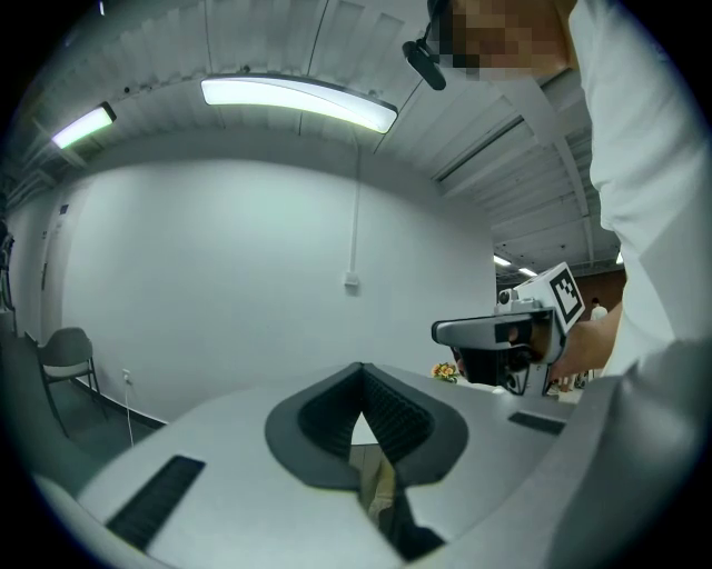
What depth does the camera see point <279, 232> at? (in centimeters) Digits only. 103.5
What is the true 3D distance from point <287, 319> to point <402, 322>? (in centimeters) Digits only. 82.0
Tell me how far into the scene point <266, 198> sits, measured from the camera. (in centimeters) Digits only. 102.3
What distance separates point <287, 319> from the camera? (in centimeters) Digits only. 99.7
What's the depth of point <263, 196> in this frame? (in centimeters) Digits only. 101.6
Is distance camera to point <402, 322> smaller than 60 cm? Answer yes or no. No
